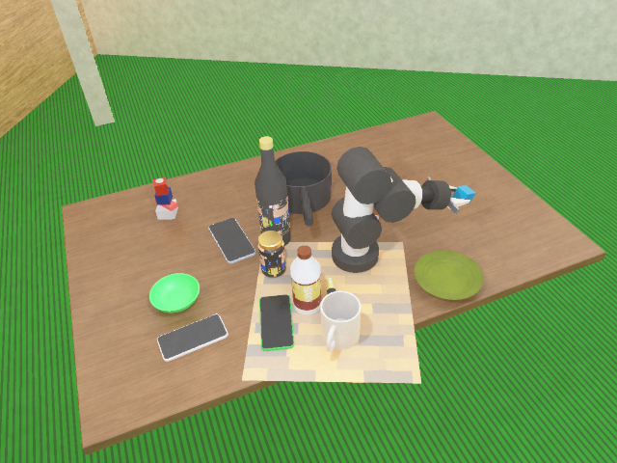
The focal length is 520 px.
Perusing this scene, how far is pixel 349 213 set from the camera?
1180 millimetres

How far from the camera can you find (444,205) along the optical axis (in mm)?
1240

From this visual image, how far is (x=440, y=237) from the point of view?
134.8cm

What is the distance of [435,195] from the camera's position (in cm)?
122.7

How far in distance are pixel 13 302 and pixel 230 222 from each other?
152.0 cm

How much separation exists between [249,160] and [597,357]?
5.090ft

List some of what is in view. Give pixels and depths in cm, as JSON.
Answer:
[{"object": "plate", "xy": [448, 275], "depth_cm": 124.4}, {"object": "phone", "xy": [192, 338], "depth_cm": 113.2}, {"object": "bottle", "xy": [272, 193], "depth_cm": 122.2}, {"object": "jar", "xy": [272, 254], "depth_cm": 120.5}]

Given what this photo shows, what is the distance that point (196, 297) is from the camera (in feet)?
3.891

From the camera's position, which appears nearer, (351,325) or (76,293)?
(351,325)

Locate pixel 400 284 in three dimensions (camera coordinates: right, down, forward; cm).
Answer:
(21.9, 12.5, 123.5)

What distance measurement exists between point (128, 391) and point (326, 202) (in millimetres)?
704

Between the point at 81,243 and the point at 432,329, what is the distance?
1.416 metres

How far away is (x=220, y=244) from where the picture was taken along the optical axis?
1.349 metres

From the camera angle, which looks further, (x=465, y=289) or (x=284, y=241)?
(x=284, y=241)

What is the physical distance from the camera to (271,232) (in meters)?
1.225

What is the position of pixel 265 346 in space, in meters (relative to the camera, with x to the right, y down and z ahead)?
(-0.091, 0.245, 1.108)

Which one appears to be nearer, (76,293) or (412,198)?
(412,198)

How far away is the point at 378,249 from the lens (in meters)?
1.278
